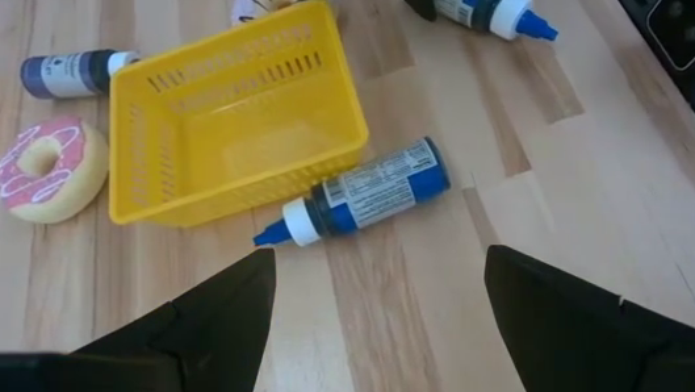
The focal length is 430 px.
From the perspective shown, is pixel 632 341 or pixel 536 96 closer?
pixel 632 341

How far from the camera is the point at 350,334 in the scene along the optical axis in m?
0.245

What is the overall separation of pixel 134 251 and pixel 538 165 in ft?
0.897

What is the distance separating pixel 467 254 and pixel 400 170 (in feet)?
0.209

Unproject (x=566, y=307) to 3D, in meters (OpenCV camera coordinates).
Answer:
(0.038, 0.019, 0.074)

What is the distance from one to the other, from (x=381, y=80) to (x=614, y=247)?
0.180m

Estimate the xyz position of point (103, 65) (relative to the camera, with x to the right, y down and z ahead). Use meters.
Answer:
(-0.190, -0.102, 0.327)

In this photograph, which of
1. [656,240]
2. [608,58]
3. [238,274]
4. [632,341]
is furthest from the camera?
[608,58]

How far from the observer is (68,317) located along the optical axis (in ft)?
0.945

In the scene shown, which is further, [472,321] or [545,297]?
[472,321]

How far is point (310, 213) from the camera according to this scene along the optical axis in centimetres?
24.5

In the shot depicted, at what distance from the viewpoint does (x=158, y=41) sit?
0.370 metres

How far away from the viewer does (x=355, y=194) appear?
240mm

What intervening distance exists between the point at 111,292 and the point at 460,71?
28.3cm

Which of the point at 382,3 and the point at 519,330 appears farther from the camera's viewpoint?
the point at 382,3

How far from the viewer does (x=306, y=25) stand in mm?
280

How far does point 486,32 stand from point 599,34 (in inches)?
2.88

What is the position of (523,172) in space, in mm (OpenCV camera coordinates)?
(107, -14, 259)

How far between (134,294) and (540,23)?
12.61 inches

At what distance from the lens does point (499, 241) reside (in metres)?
0.247

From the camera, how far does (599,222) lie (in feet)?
0.784

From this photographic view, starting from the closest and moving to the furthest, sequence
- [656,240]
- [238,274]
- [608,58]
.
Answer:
[238,274] < [656,240] < [608,58]

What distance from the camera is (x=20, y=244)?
1.048 ft
